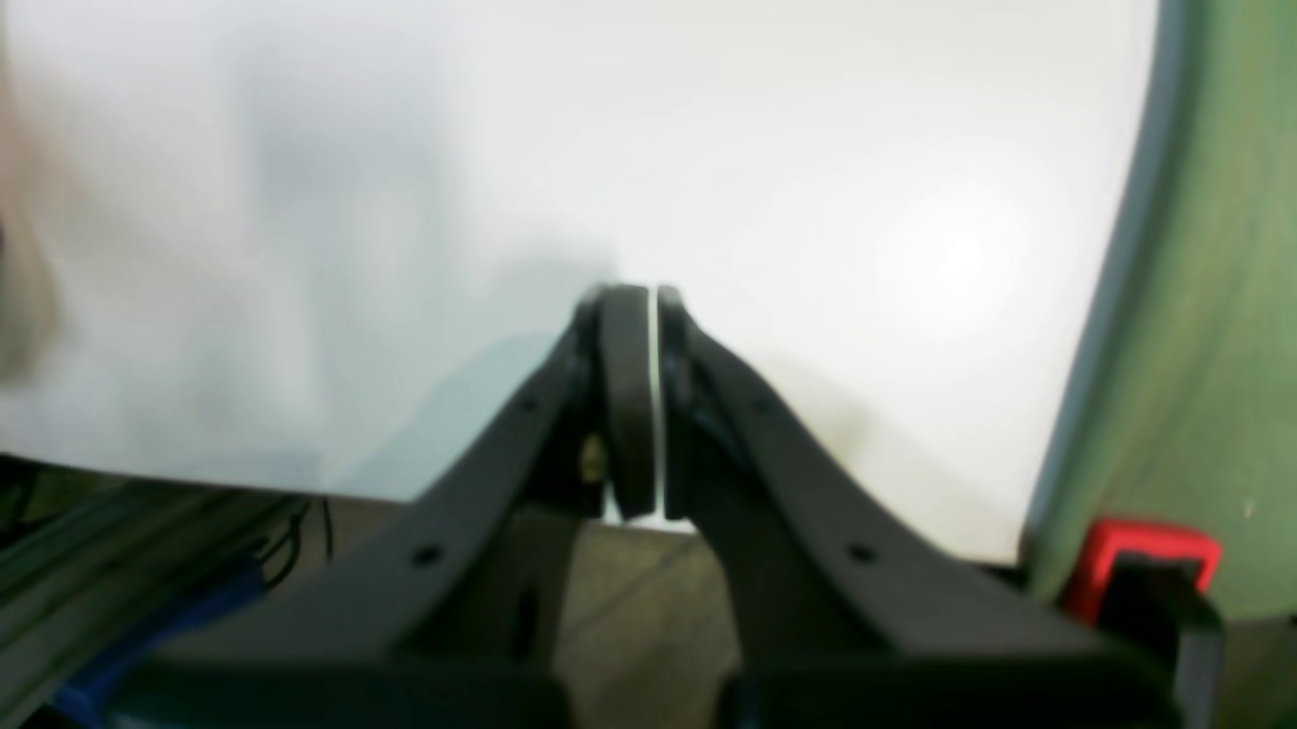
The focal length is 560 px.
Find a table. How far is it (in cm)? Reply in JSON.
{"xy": [810, 151], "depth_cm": 12.4}
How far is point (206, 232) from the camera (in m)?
0.145
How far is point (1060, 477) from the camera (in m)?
0.138
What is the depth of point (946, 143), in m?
0.120
